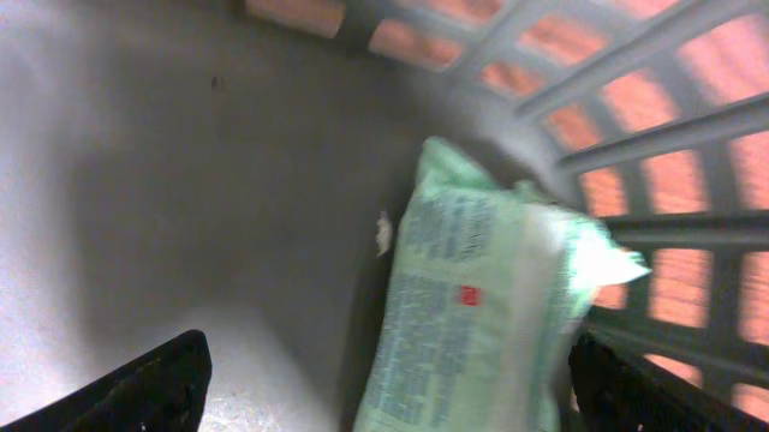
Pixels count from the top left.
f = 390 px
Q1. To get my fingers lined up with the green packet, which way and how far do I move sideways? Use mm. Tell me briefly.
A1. 35 millimeters to the right, roughly.

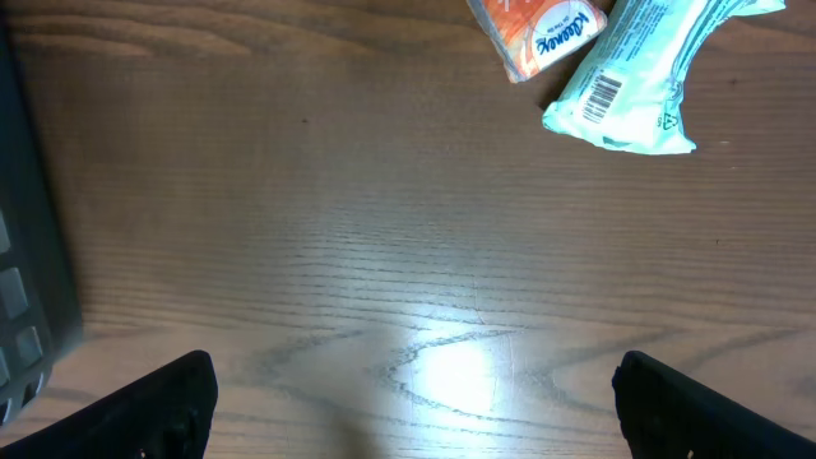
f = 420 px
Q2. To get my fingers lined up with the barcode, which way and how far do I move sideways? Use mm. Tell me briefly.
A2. 102 millimeters to the right, roughly.

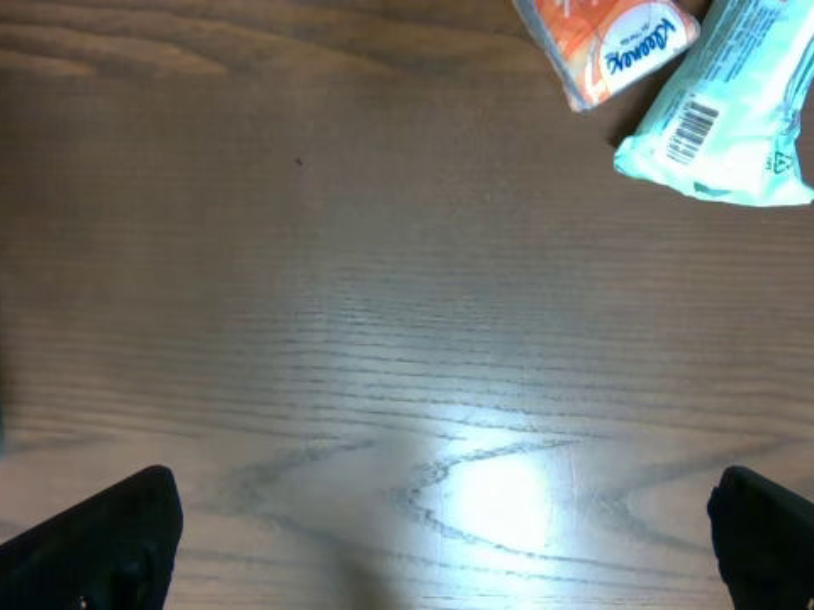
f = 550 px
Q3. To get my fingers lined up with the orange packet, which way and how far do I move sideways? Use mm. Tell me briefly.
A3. 64 millimeters to the right, roughly.

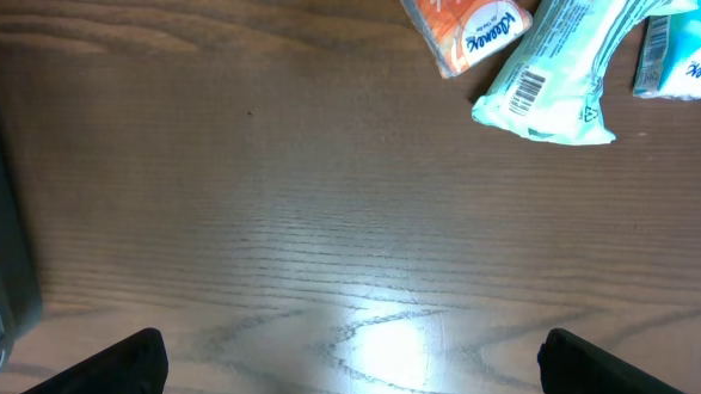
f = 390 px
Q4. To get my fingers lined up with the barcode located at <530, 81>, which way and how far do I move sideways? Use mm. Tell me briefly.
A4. 102 millimeters to the right, roughly.

